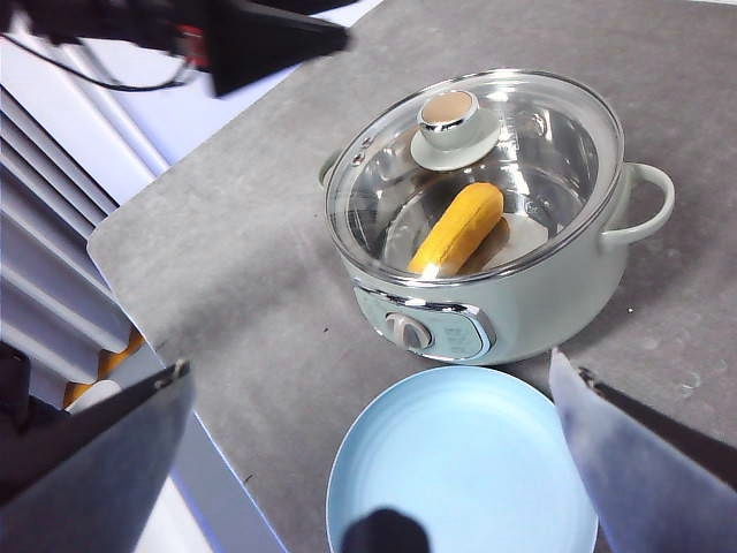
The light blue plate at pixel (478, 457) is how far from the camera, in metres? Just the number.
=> 0.407
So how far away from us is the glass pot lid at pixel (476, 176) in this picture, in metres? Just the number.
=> 0.521
